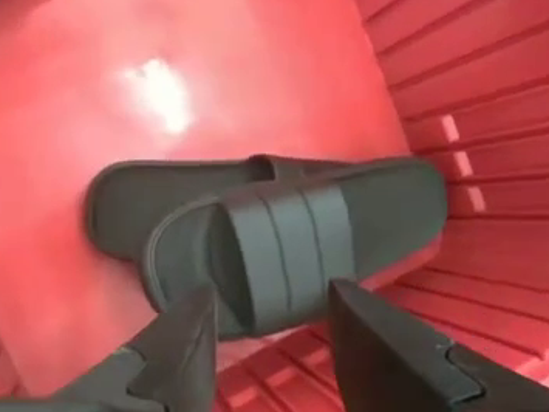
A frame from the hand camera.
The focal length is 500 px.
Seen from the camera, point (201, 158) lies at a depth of forty-three centimetres.
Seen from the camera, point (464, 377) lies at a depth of seven centimetres.
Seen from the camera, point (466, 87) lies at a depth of forty-one centimetres.
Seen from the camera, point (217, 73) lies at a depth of forty-three centimetres.
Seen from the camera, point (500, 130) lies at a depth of forty centimetres.
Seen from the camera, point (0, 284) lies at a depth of thirty-six centimetres.
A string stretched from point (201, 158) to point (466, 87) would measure twenty-two centimetres.
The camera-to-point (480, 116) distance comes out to forty-one centimetres.
